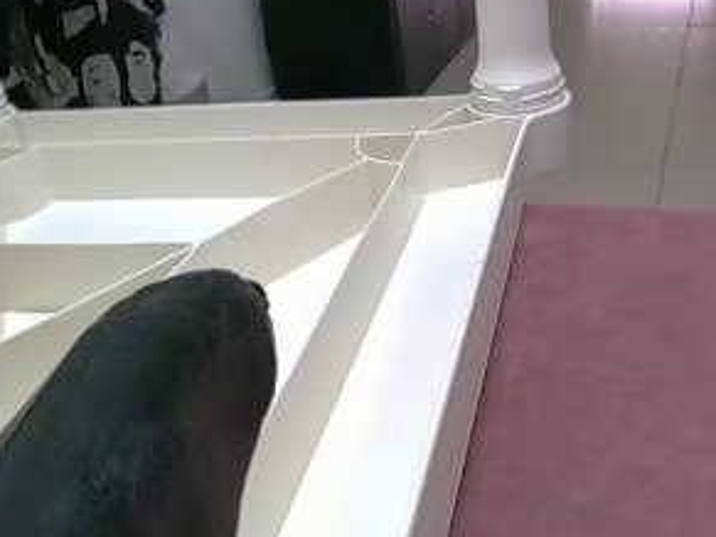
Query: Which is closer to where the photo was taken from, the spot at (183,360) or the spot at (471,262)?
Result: the spot at (183,360)
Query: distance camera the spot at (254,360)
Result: 10.1 cm
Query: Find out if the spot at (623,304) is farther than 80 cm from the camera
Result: no
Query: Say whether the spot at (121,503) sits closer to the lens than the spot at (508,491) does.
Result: yes
